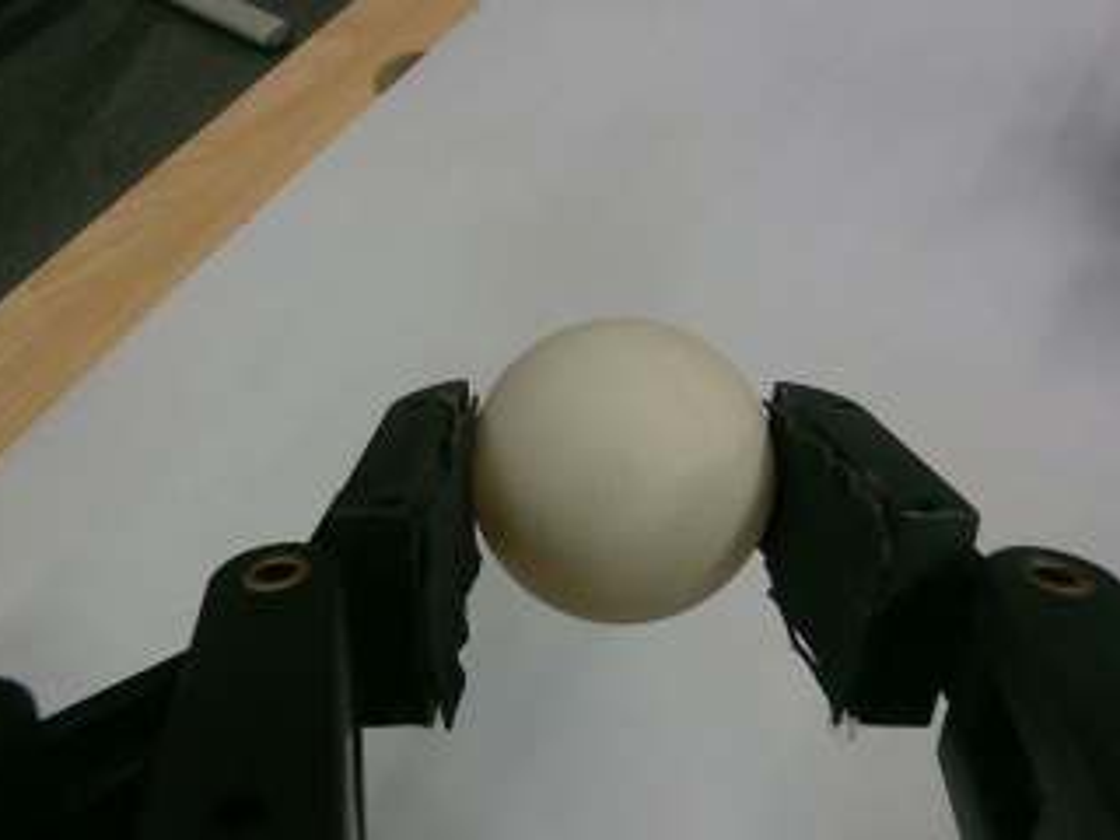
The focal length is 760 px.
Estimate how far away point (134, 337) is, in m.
0.35
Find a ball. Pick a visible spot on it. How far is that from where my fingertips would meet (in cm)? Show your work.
Where the fingertips would meet: at (614, 471), depth ≈ 11.4 cm
Ball: at (624, 463), depth ≈ 9.0 cm
Ahead = object depth − fingertip depth = 9.0 − 11.4 = -2.4 cm
Right of the fingertips ≈ -0.1 cm
Down from the fingertips ≈ -0.2 cm
Straight-line distance = √(ahead² + right² + down²) = √((-2.4)² + (-0.1)² + (-0.2)²) = 2.4 cm
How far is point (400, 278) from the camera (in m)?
0.36
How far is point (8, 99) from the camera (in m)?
1.47
